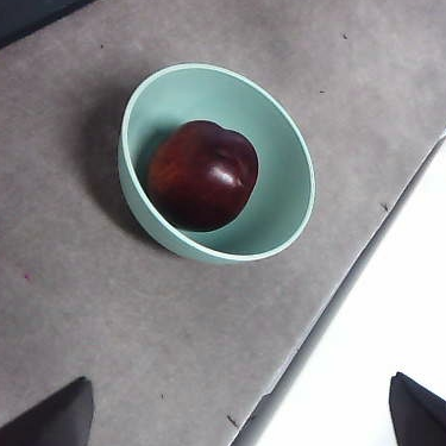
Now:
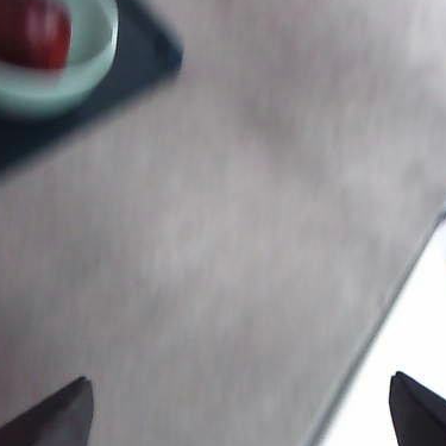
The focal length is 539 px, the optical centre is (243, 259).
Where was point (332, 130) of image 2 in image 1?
[342, 26]
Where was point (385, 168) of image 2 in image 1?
[397, 70]
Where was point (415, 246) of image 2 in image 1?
[424, 153]
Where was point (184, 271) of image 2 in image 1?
hidden
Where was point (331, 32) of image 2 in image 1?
out of view
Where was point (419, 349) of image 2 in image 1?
[422, 254]
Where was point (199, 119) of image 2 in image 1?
[200, 6]
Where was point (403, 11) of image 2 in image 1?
out of view
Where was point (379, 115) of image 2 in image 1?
[393, 14]
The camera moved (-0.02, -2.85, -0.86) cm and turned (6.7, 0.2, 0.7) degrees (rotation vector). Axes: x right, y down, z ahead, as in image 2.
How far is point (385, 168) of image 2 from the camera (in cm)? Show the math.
Match in image 1: (397, 70)
Lens distortion: small
Corrected for the turn = (397, 70) rotated by (-6.7, -0.2, -0.7) degrees = (388, 137)
Parallax in y = 137 - 168 = -31 px
Pixels from centre = 137 - 259 = -122 px
Depth = (focal length * move down - pixels from centre * move ahead) / parallax = (539 * (-2.85) - (-122) * (-0.86)) / (-31) = (-1536.15 - 104.92) / (-31) = -1641.07 / (-31) = 52.9 cm
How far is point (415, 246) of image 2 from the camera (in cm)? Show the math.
Match in image 1: (424, 153)
Lens distortion: small
Corrected for the turn = (424, 153) rotated by (-6.7, -0.2, -0.7) degrees = (418, 215)
Parallax in y = 215 - 246 = -31 px
Pixels from centre = 215 - 259 = -44 px
Depth = (focal length * move down - pixels from centre * move ahead) / parallax = (539 * (-2.85) - (-44) * (-0.86)) / (-31) = (-1536.15 - 37.84) / (-31) = -1573.99 / (-31) = 50.8 cm
